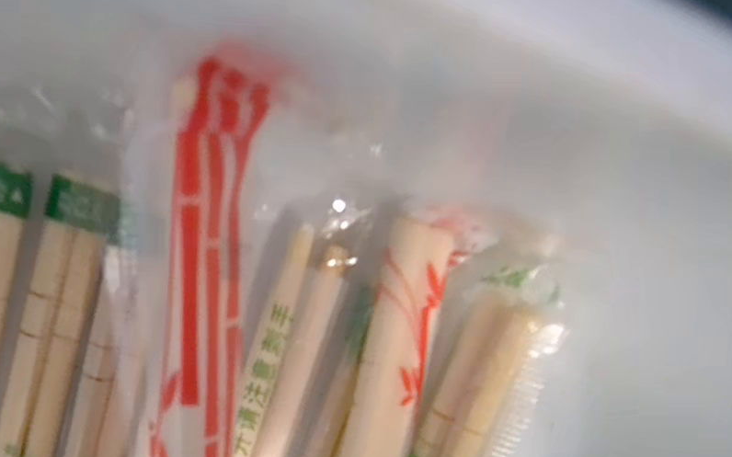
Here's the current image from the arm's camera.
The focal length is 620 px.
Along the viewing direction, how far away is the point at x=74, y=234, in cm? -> It's roughly 9.0 cm from the lens.
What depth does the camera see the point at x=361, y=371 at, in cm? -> That's 11.2 cm.
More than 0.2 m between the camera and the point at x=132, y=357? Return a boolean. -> false
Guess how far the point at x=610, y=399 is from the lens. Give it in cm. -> It's roughly 12.8 cm from the lens.
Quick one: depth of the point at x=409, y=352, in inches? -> About 4.5 in.
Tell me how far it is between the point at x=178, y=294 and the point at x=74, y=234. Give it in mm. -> Looks like 19 mm.
